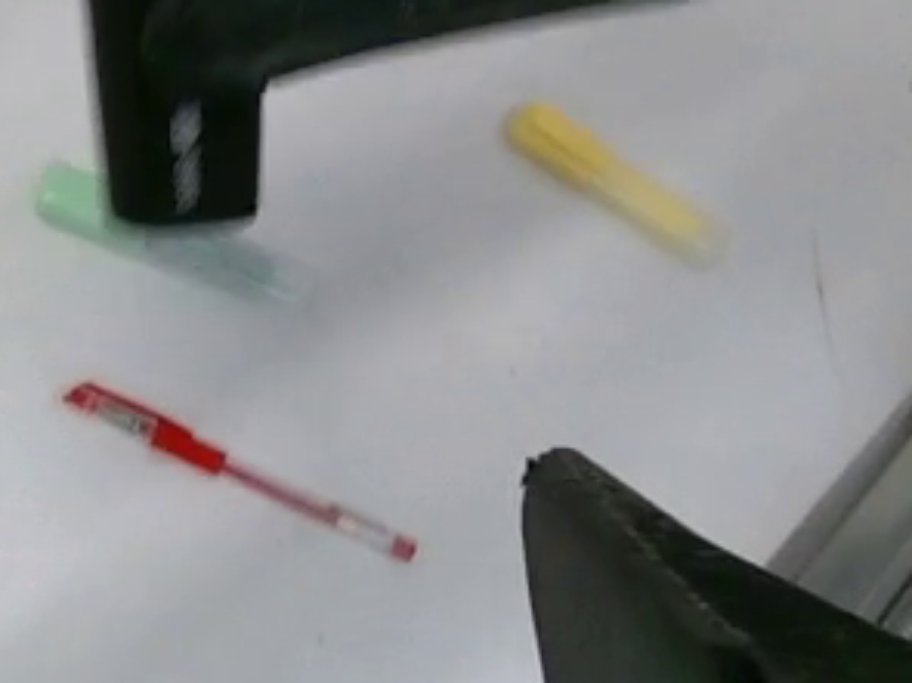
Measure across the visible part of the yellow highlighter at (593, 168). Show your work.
Real size ≈ 12.0 cm
Edges: (515, 114), (718, 255)
Apparent size = sqrt((718 - 515)^2 + (255 - 114)^2) = 247 px
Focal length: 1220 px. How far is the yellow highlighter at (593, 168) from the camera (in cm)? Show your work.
Distance from the camera = focal length * real size / apparent size = 1220 * 12.0 / 247 = 59.3 cm
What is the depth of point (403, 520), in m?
0.489
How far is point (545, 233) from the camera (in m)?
0.558
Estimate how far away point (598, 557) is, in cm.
11.1
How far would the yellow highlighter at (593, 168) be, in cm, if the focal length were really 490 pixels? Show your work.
Distance from the camera = focal length * real size / apparent size = 490 * 12.0 / 247 = 23.8 cm
